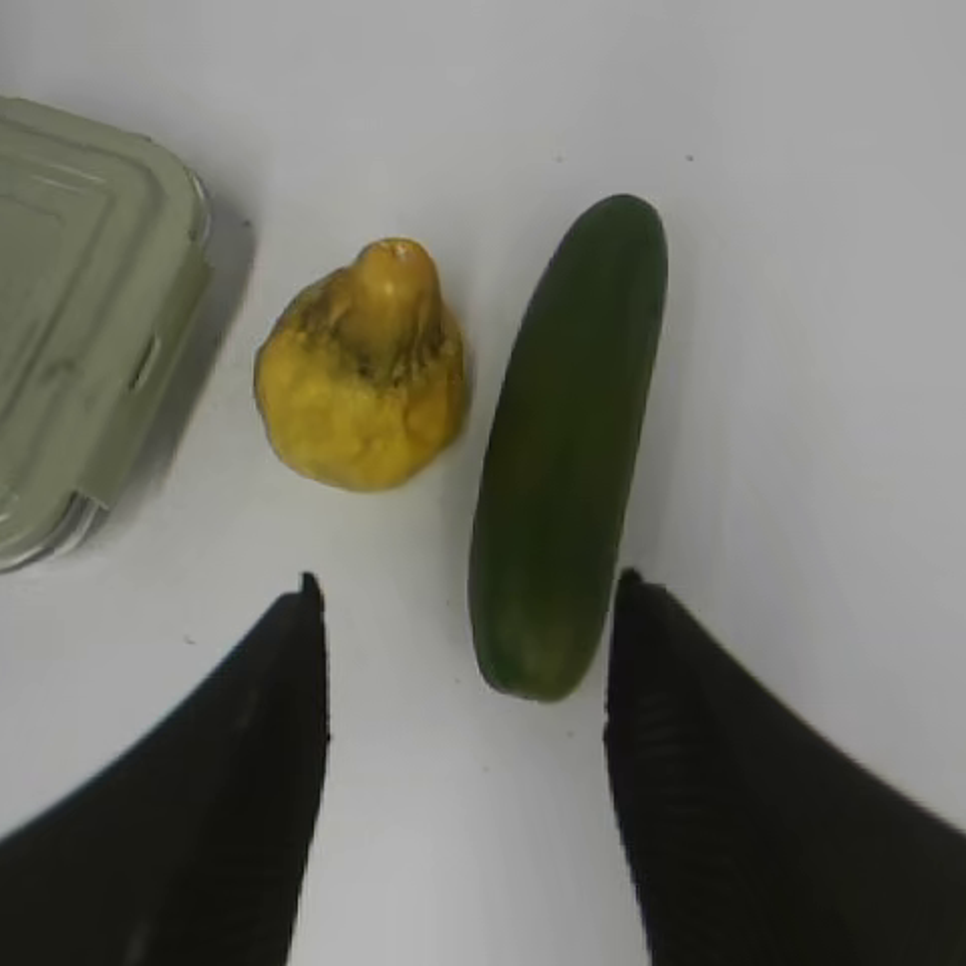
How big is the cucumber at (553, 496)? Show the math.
Physical size ~ 17.4 cm
Edges: (516, 694), (609, 197)
Size in pixels = sqrt((609 - 516)**2 + (694 - 197)**2) = 506 px
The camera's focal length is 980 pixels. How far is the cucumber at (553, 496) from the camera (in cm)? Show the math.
Distance = focal length * physical size / size in pixels = 980 * 17.4 / 506 = 33.7 cm
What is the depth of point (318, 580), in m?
0.329
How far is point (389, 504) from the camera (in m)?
0.338
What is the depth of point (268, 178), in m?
0.377
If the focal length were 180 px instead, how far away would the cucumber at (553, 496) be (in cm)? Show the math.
Distance = focal length * physical size / size in pixels = 180 * 17.4 / 506 = 6.2 cm
